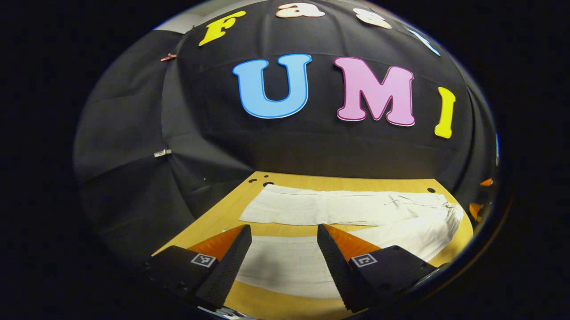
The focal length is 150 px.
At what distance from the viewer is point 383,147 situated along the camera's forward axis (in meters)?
0.484

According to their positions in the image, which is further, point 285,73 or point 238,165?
point 238,165

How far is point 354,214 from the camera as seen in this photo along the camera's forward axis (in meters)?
0.392

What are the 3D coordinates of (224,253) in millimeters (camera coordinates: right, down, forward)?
(-48, 82, 84)

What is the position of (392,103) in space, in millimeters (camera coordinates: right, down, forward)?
(394, -248, 371)

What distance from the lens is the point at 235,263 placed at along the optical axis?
8.5 cm

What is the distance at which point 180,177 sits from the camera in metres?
0.643

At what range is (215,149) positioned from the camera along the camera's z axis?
712mm

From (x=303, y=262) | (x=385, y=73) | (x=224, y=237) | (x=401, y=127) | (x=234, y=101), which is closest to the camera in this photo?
(x=224, y=237)

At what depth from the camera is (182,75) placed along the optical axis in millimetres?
507

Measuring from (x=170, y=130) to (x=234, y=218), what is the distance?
0.646m

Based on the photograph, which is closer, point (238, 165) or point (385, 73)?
point (385, 73)

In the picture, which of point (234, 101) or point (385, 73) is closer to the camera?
point (385, 73)

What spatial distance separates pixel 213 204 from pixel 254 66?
853 millimetres

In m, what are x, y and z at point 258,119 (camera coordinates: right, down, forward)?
(-0.113, -0.209, 0.566)

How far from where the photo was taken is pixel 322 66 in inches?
14.98

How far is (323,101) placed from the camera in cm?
45.6

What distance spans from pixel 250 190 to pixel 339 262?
548 mm

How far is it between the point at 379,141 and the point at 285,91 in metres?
0.427

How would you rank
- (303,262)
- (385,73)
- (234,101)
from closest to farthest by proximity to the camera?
(303,262), (385,73), (234,101)

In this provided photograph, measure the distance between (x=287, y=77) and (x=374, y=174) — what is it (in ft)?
1.951

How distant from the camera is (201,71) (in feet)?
1.583

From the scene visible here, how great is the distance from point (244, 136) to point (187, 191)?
49.7cm
